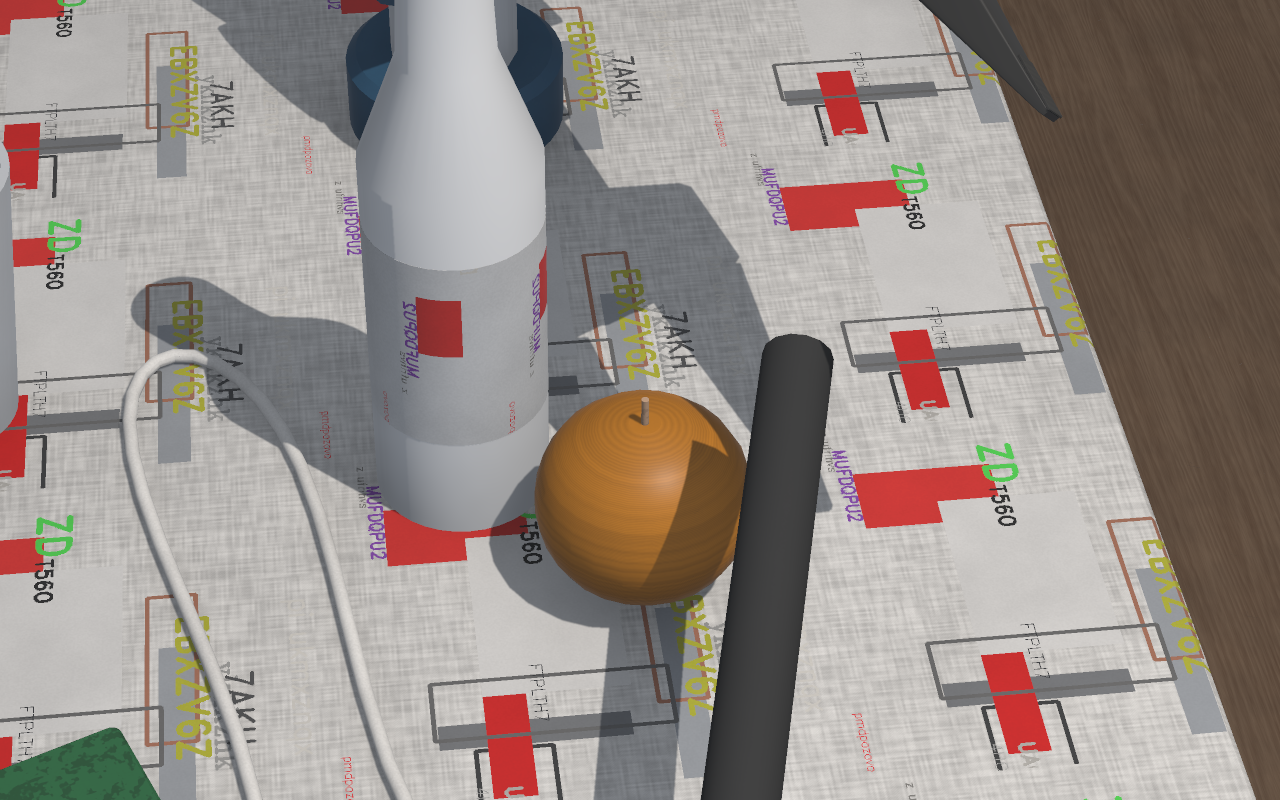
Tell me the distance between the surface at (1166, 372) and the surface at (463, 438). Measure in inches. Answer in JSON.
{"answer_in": 55.4}
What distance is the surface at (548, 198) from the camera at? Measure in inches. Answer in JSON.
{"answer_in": 45.4}
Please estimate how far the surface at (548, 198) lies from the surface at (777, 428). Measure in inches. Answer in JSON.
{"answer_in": 11.6}
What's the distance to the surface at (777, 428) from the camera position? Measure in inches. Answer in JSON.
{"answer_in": 34.7}
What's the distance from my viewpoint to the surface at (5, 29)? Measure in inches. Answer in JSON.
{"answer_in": 48.6}
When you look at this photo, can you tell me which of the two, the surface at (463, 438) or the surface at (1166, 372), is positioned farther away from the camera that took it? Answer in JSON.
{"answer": "surface at (1166, 372)"}
